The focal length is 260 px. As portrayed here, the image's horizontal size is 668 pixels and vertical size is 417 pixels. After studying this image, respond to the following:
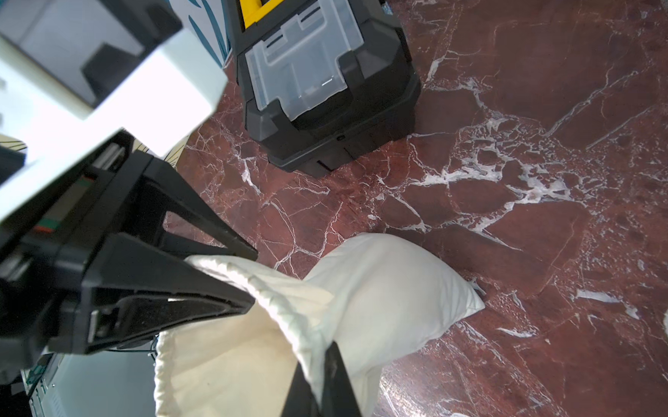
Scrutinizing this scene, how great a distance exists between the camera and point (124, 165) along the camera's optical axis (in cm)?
12.3

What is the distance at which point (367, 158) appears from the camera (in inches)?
16.61

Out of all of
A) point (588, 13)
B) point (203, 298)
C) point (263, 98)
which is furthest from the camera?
point (588, 13)

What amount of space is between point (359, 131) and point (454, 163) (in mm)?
149

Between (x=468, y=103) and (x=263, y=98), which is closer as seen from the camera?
(x=263, y=98)

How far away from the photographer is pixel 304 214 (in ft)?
1.474

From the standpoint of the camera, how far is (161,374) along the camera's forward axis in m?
0.137

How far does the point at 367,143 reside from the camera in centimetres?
37.7

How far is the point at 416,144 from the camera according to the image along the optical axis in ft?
1.297

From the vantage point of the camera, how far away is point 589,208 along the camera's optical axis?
0.310 metres

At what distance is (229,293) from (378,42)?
0.795ft

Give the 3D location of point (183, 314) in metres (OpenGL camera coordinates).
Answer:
(-0.082, -0.053, -0.133)

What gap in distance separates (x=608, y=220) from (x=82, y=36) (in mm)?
441

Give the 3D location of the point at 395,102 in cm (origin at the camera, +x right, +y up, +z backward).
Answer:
(7.0, 11.4, -29.8)

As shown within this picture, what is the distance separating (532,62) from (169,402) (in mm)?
501

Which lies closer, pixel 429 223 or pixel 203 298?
pixel 203 298

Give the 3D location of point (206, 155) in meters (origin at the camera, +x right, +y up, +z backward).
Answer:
(-0.295, 0.116, -0.574)

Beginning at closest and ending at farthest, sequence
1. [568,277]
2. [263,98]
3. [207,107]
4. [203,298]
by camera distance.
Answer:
1. [207,107]
2. [203,298]
3. [263,98]
4. [568,277]

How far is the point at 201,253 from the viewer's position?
0.161 meters

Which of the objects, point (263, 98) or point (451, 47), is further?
point (451, 47)

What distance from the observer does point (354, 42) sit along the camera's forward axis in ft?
0.822

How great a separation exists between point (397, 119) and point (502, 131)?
145 mm

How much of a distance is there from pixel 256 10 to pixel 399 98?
0.212 m
